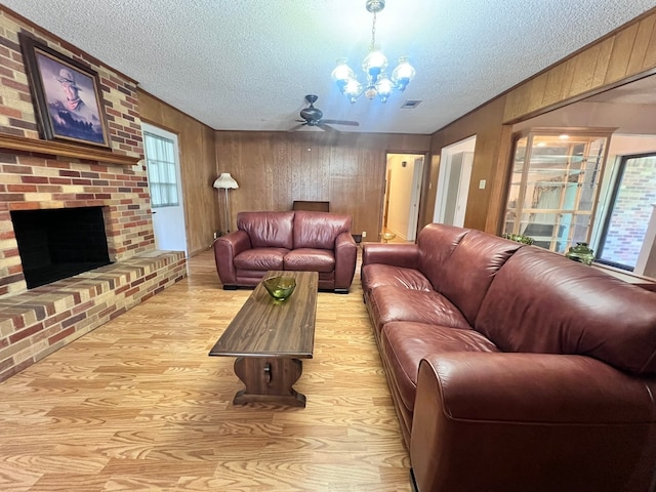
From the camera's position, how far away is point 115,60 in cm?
236

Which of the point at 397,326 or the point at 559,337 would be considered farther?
the point at 397,326

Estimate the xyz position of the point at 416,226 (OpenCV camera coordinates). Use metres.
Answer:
(1.96, -0.44, 5.68)

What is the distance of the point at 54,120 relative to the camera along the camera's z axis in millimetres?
2010

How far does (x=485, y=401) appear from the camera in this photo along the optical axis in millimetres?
734

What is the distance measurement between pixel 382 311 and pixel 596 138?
3276mm

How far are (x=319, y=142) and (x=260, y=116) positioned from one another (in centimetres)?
140

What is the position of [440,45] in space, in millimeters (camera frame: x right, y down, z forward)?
(862, -1540, 1976)

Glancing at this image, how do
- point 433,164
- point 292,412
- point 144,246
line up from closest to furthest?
point 292,412
point 144,246
point 433,164

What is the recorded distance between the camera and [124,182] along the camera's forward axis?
2.75 m

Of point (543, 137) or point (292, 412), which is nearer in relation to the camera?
point (292, 412)

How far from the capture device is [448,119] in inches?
156

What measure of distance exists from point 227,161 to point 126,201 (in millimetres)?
2725

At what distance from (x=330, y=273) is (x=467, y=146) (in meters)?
3.25

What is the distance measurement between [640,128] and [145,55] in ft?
17.1

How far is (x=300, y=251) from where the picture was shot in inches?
116

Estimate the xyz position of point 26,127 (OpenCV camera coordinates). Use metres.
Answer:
(-2.19, -0.86, 1.86)

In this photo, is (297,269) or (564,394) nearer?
(564,394)

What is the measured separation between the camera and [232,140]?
202 inches

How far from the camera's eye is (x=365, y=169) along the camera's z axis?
206 inches

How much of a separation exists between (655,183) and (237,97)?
5.59 meters

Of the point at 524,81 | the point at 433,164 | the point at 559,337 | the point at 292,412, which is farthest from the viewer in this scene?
the point at 433,164

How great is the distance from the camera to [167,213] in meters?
3.71
